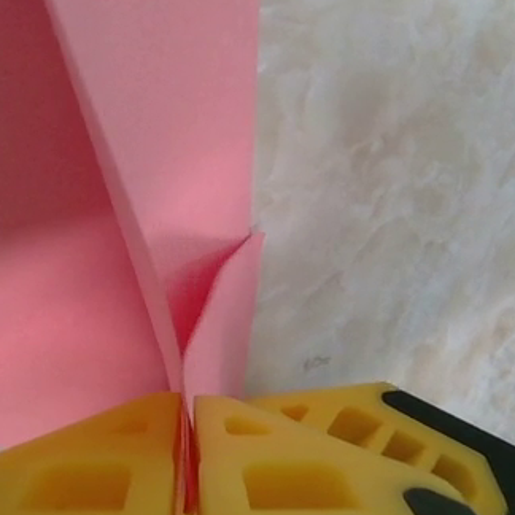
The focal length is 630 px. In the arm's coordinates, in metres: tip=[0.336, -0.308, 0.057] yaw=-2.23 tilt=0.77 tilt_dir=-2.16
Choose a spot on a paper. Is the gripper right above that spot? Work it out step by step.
Paper: pixel (15, 220)
Spot straight below the gripper: (49, 315)
Gap right in the image ≈ -0.004 m
Gap up in the image ≈ 0.022 m
Image right, in the arm's axes = (cos(yaw), sin(yaw)) = (cos(-2.23), sin(-2.23)) = (-0.612, -0.790)
Image up, in the arm's axes = (-sin(yaw), cos(yaw)) = (0.790, -0.612)
Move = gap right * image right + gap up * image up = -0.004 * (-0.612, -0.790) + 0.022 * (0.790, -0.612) = (0.020, -0.010) m
New position = tip + move = (0.336, -0.308) + (0.020, -0.010) = (0.356, -0.318) m
Length of the move = sqrt(0.020^2 + (-0.010)^2) = 0.022 m
Lined up (within 0.02 m)? 0.022 >= 0.02, so no
